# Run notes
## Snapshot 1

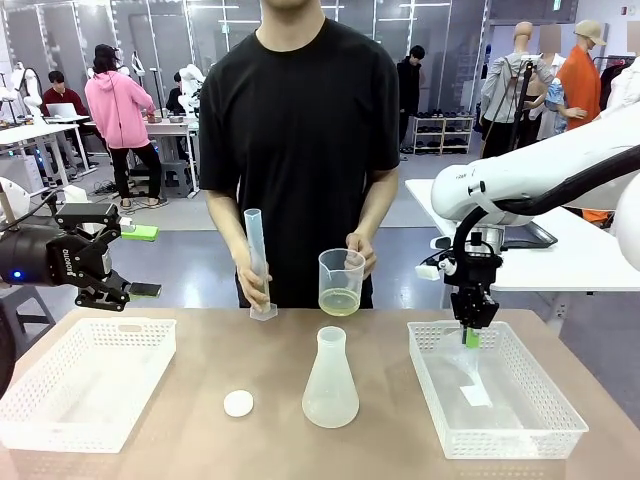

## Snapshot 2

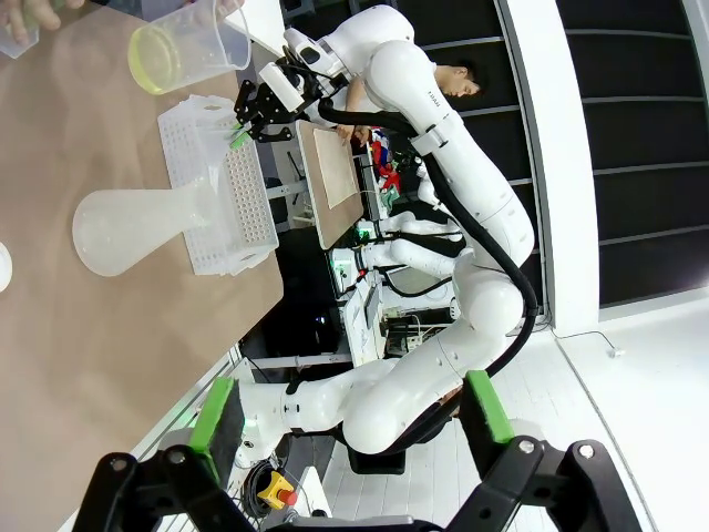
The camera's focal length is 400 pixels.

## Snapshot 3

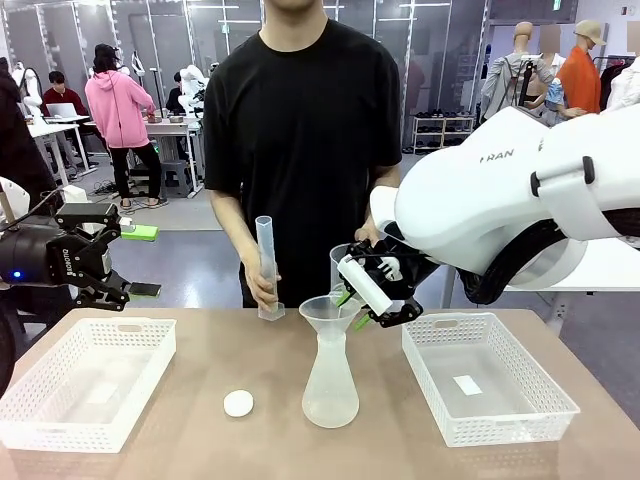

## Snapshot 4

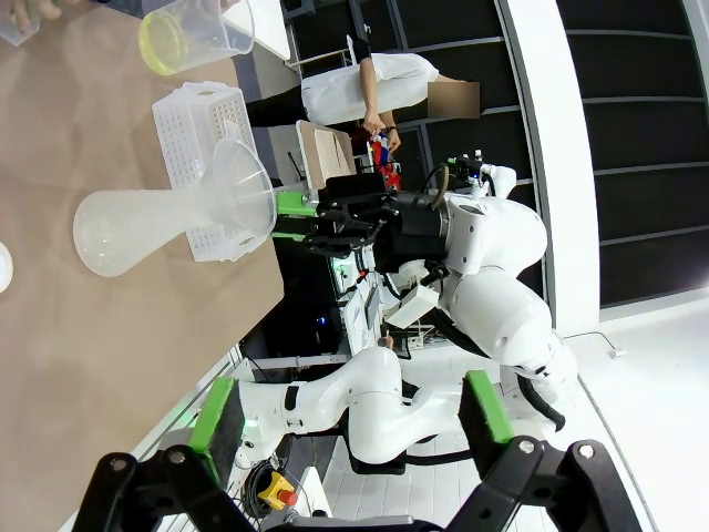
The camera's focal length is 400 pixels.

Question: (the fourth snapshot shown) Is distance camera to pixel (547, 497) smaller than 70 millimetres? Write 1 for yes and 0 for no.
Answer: 0

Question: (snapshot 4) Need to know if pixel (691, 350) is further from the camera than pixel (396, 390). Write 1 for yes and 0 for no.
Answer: 1

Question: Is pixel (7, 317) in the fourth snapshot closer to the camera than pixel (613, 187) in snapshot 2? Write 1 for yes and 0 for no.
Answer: 1

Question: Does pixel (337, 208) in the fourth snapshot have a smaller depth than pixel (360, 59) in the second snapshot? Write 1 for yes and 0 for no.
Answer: 1

